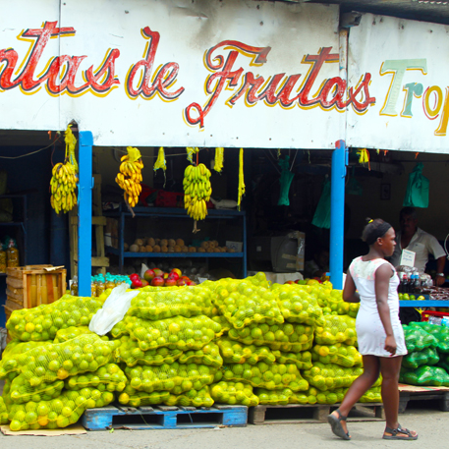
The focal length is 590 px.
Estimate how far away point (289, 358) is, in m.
5.773
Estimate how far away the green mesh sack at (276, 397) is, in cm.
573.4
